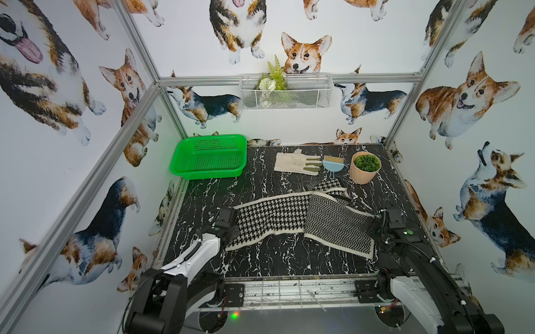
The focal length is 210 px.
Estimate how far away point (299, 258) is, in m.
0.84
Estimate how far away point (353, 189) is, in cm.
104.4
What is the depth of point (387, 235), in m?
0.63
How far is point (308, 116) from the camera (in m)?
1.13
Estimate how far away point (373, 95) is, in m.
1.04
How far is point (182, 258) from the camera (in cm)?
49.6
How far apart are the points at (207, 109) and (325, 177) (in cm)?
71.1
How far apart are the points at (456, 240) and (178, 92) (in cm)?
135.7
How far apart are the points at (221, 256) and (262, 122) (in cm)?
68.8
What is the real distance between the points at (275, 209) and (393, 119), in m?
0.81
